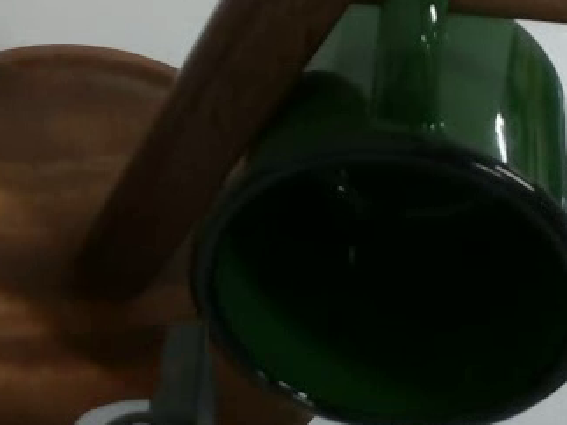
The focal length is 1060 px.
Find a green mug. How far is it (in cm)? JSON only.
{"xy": [395, 266], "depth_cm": 29.6}
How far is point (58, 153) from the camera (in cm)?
32.0
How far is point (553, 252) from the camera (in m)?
0.231
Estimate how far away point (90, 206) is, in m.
0.316
